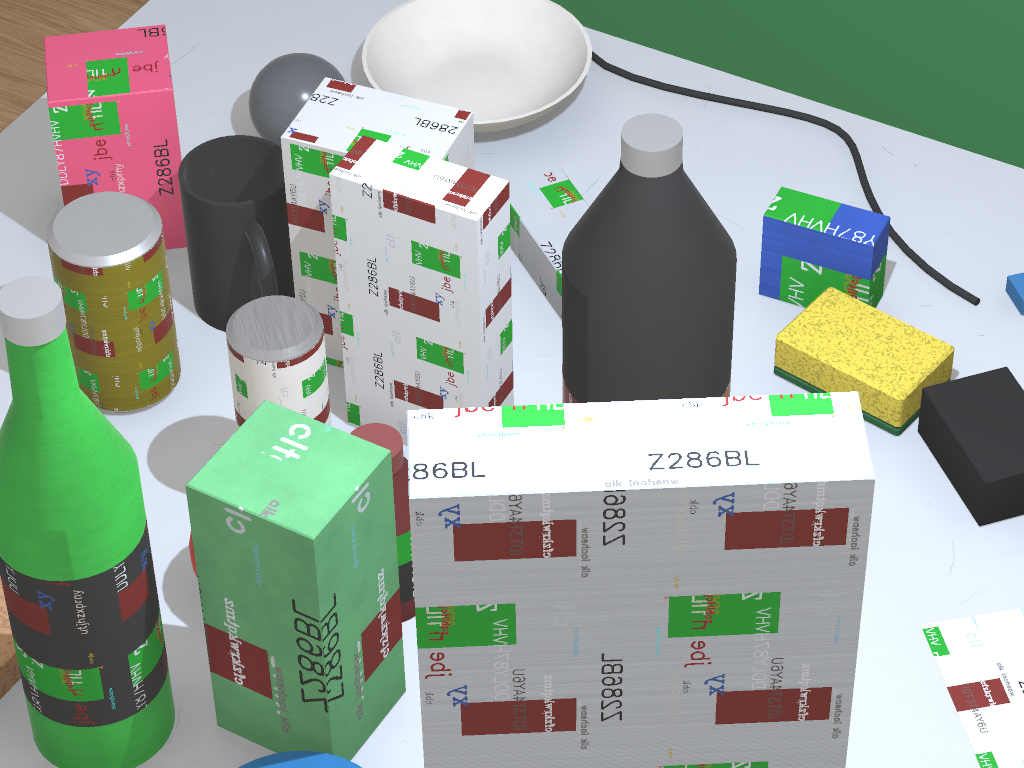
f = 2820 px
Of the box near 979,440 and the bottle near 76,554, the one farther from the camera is the box.
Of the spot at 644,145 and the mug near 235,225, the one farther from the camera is the mug near 235,225.
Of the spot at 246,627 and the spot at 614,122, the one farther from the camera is the spot at 614,122.
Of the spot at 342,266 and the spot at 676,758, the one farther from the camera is the spot at 342,266.
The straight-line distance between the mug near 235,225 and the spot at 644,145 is 0.4 meters.
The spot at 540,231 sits 1.7 meters from the camera.
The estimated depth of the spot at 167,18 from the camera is 2.0 meters.
